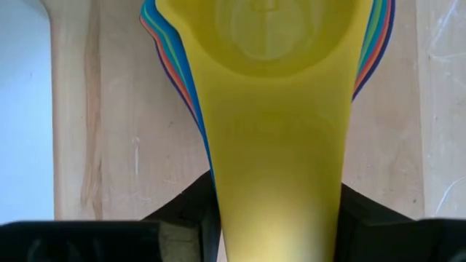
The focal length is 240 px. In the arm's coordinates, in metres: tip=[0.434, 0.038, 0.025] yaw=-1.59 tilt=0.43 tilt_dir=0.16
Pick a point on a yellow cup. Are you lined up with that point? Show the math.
Yellow cup: pixel (280, 109)
Going straight down, the gripper lands at: (256, 172)
Offset right in the picture: about 0.006 m
Offset up in the picture: about 0.022 m
Picture right, in the arm's axes = (cos(yaw), sin(yaw)) = (cos(-1.59), sin(-1.59)) = (-0.019, -1.000)
Picture up, in the arm's axes = (-sin(yaw), cos(yaw)) = (1.000, -0.019)
Move = offset right * picture right + offset up * picture up = 0.006 * (-0.019, -1.000) + 0.022 * (1.000, -0.019) = (0.022, -0.006) m
Goal = tip + move = (0.434, 0.038) + (0.022, -0.006) = (0.456, 0.032) m
Length of the move = sqrt(0.022^2 + (-0.006)^2) = 0.023 m
Lined up (within 0.02 m)? 0.023 >= 0.02, so no
